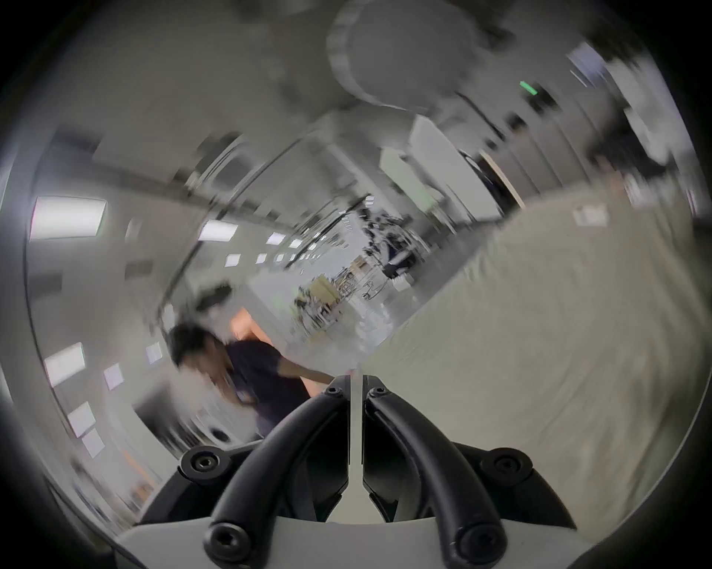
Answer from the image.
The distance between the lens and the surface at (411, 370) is 732 millimetres.
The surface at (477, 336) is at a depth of 477 millimetres.
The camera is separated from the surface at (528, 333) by 321 millimetres.
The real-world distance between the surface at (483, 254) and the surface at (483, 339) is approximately 305 millimetres.
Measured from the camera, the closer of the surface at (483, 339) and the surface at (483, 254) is the surface at (483, 339).
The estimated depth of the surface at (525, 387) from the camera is 267 millimetres.
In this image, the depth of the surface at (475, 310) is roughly 540 millimetres.
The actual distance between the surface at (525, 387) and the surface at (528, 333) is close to 110 millimetres.
